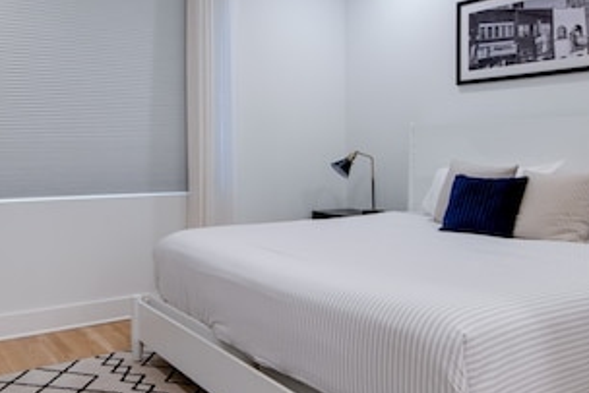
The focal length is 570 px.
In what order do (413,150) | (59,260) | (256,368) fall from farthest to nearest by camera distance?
(413,150) → (59,260) → (256,368)

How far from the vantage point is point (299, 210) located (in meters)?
4.69

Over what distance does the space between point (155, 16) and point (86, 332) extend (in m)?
2.17

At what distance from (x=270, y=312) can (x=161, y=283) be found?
956 millimetres

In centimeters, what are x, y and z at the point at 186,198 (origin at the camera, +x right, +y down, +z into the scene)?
(-78, 1, 404)

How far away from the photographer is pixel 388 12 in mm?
4520

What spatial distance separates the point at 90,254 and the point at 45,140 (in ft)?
2.63

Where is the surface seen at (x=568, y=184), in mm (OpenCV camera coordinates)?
(1318, -70, 3023)

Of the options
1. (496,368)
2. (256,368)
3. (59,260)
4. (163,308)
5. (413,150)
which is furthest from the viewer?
(413,150)

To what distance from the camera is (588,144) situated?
336cm

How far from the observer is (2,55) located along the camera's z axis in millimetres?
3227

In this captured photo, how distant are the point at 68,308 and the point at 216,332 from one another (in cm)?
168

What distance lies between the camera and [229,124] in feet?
13.4

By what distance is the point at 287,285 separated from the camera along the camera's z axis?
1.99m

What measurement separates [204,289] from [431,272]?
0.90 metres

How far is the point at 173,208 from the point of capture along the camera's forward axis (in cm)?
401

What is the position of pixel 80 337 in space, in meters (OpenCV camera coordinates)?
(-1.30, 0.85, 3.39)

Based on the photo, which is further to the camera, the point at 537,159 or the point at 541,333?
the point at 537,159

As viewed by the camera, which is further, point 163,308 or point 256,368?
point 163,308

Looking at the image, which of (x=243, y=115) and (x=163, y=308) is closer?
(x=163, y=308)

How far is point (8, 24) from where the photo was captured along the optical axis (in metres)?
3.24

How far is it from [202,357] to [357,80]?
120 inches

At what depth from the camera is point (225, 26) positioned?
4.02m
